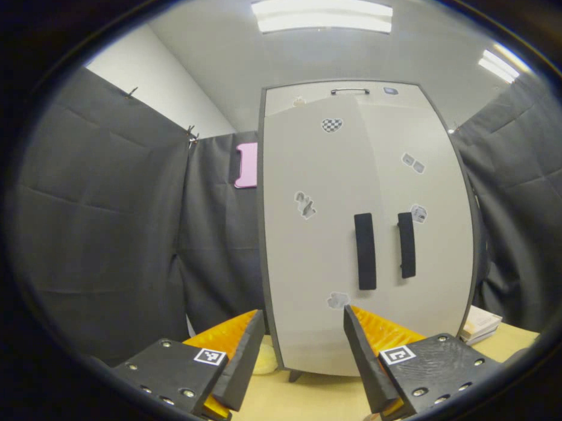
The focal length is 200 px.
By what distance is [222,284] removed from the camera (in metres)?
1.050

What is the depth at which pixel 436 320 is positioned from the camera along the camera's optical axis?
282 millimetres

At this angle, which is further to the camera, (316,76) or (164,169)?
(316,76)

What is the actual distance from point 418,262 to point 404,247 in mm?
81

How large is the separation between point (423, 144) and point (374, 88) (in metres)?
0.285

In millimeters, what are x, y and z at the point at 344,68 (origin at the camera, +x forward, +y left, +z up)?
(1550, -659, 1879)

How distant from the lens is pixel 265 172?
1.598ft

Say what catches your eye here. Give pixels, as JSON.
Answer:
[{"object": "table", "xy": [315, 402]}]

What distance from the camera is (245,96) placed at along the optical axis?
2.230 m

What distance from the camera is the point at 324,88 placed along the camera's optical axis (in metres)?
0.522

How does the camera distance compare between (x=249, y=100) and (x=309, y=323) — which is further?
(x=249, y=100)

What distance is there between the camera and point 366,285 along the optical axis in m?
0.338

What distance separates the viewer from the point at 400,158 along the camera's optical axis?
1.224ft

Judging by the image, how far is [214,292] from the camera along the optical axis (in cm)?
104.1

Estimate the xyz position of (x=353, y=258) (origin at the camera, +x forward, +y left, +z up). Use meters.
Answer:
(0.374, -0.151, -0.116)

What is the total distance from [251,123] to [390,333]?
339.1 cm

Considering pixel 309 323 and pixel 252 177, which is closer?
pixel 309 323

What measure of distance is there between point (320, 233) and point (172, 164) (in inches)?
50.04
